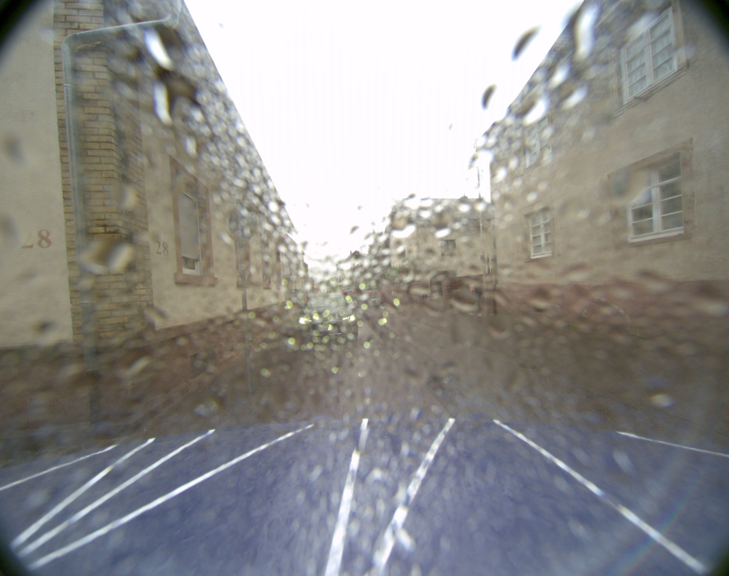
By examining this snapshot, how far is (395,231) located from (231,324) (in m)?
22.3

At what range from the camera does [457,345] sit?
667 cm

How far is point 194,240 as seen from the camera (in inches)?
202

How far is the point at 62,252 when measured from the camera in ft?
9.15

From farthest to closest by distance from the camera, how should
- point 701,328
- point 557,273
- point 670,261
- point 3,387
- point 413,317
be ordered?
point 413,317 → point 557,273 → point 670,261 → point 701,328 → point 3,387

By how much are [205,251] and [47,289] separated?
2.56 metres

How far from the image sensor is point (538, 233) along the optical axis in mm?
8327

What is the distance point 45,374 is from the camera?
276cm

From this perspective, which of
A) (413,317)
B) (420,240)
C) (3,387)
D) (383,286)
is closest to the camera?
(3,387)

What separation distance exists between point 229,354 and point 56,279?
3621 millimetres

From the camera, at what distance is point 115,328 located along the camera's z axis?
290 centimetres

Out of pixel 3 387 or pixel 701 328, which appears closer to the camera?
pixel 3 387

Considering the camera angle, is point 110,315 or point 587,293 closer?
point 110,315

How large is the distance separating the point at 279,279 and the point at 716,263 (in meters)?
13.8

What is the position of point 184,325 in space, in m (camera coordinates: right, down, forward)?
(-3.07, 0.58, 4.35)

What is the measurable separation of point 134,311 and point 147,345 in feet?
1.63

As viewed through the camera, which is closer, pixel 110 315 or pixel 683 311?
pixel 110 315

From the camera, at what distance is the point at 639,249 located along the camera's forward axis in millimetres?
5325

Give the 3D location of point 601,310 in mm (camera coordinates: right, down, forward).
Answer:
(5607, 459, 6093)

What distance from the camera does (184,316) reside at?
4361 mm

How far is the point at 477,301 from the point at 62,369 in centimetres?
1086

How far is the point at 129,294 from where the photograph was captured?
3.15 metres

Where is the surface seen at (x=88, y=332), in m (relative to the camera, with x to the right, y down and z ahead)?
(-3.05, 0.46, 2.81)
